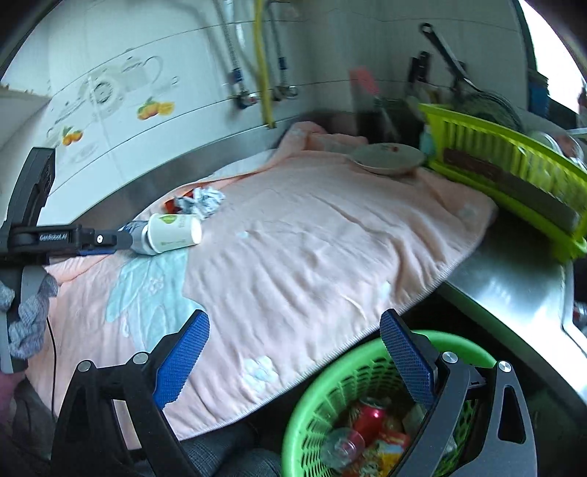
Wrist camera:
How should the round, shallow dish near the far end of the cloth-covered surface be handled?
It should be gripped gently by its rim and kept level while being lifted.
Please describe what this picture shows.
The picture shows a kitchen-like workspace with a cloth-covered table, metal counters, a tiled wall with pipes, green plastic containers and robotic grippers in view.
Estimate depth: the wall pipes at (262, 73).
48.5 cm
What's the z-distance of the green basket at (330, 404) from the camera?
22.8 cm
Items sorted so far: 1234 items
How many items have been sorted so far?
1234 items
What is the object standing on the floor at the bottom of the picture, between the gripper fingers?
A green perforated basket containing discarded items.
